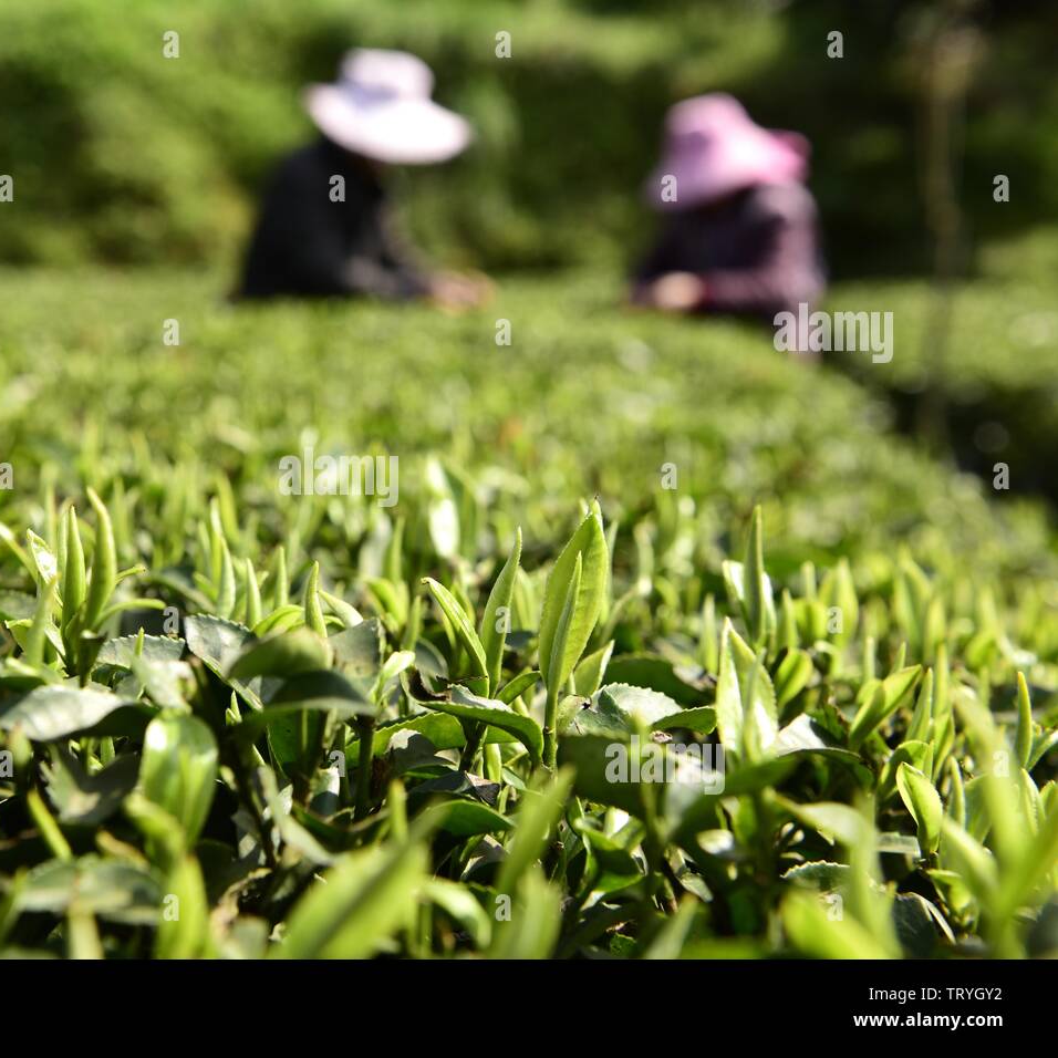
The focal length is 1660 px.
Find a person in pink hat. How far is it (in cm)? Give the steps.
Position in the image: (732, 218)
Endpoints: (717, 94), (740, 312)
Apparent size = √((740 - 717)² + (312 - 94)²) = 219 px
True size ≈ 50.2 cm
Distance = focal length × true size / apparent size = 1660 × 50.2 / 219 = 380.5 cm
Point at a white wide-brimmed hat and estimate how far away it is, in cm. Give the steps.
Position in the image: (386, 110)
Endpoints: (310, 85), (467, 143)
Apparent size = √((467 - 310)² + (143 - 85)²) = 167 px
True size ≈ 36.7 cm
Distance = focal length × true size / apparent size = 1660 × 36.7 / 167 = 364.8 cm
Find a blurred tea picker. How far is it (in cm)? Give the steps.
Position in the image: (352, 192)
Endpoints: (320, 296), (404, 53)
Apparent size = √((404 - 320)² + (296 - 53)²) = 257 px
True size ≈ 55.1 cm
Distance = focal length × true size / apparent size = 1660 × 55.1 / 257 = 355.9 cm
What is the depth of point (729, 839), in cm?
143.5
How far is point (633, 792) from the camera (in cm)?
141.8
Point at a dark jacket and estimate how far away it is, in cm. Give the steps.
Position in the image: (325, 234)
Endpoints: (265, 196), (424, 292)
Apparent size = √((424 - 265)² + (292 - 196)²) = 186 px
True size ≈ 39.5 cm
Distance = focal length × true size / apparent size = 1660 × 39.5 / 186 = 352.5 cm
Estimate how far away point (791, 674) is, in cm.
152.8
